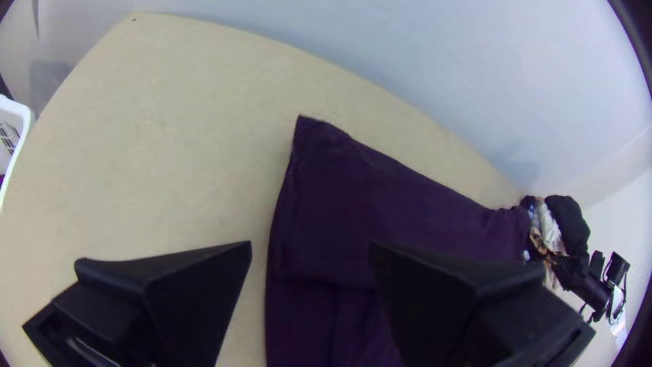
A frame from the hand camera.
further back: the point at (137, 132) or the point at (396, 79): the point at (396, 79)
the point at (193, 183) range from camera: 18.2 cm
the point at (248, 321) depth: 15.9 cm
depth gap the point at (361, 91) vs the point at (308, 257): 13.4 cm
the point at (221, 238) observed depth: 17.6 cm
